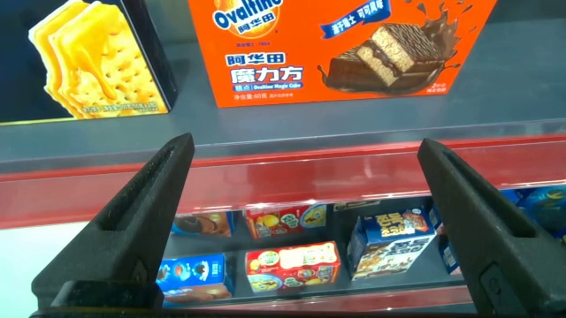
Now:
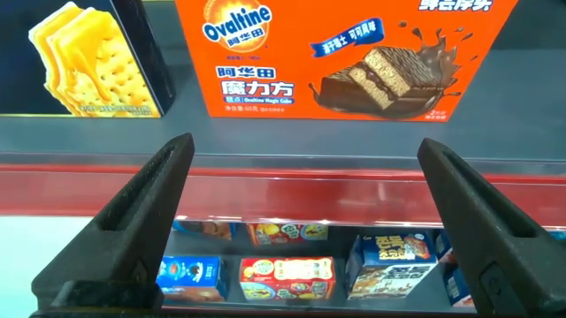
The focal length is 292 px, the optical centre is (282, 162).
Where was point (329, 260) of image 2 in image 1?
[332, 244]
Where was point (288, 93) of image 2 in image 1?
[297, 77]
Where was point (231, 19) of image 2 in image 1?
[242, 5]
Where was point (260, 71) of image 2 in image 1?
[270, 57]
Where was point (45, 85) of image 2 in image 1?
[45, 87]
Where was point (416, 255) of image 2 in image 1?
[416, 229]
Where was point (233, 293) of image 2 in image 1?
[240, 288]
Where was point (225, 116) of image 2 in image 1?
[233, 105]
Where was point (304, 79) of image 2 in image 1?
[313, 62]
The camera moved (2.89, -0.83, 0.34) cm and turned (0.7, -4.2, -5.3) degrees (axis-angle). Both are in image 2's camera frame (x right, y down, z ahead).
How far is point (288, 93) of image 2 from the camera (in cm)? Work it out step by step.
Same point in image 1: (297, 77)
Lens distortion: small
With the camera's turn undone = (297, 77) rotated by (-0.7, 4.2, 5.3) degrees = (326, 83)
Shift in x = 326 − 288 = 38 px
Pixels from centre = 326 − 282 = 44 px
Depth = (focal length × move right − pixels from centre × move ahead) ÷ shift = (292 × 2.89 − 44 × 0.34) ÷ 38 = (843.88 − 14.96) ÷ 38 = 828.92 ÷ 38 = 21.8 cm
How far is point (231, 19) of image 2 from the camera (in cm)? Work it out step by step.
Same point in image 1: (242, 5)
Lens distortion: small
With the camera's turn undone = (242, 5) rotated by (-0.7, 4.2, 5.3) degrees = (278, 8)
Shift in x = 278 − 231 = 47 px
Pixels from centre = 278 − 282 = -4 px
Depth = (focal length × move right − pixels from centre × move ahead) ÷ shift = (292 × 2.89 − (-4) × 0.34) ÷ 47 = (843.88 − (-1.36)) ÷ 47 = 845.24 ÷ 47 = 18.0 cm
